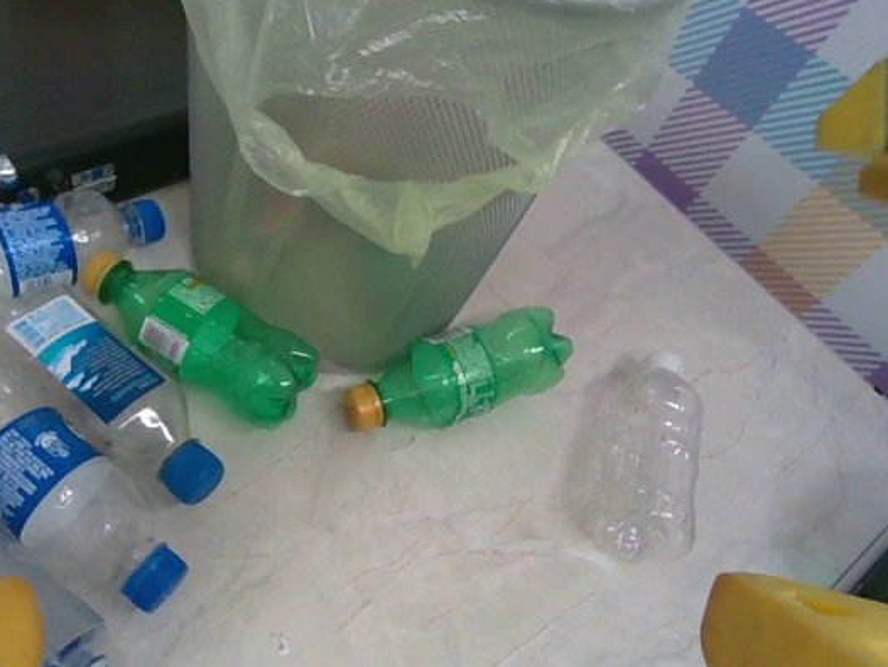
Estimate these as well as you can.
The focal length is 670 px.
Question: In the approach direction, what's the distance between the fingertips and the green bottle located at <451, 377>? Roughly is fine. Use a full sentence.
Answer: Projected onto the approach axis, the distance from the fingertips to the green bottle located at <451, 377> comes to 308 mm.

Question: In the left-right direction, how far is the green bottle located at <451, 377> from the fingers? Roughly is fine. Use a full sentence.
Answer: The lateral shift required before the jaws line up with the green bottle located at <451, 377> is 55 mm right.

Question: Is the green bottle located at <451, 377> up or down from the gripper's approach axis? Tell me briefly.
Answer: You'd move down.

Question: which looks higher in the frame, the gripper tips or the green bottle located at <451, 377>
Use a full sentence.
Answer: In the frame, the green bottle located at <451, 377> appears higher than the gripper tips.

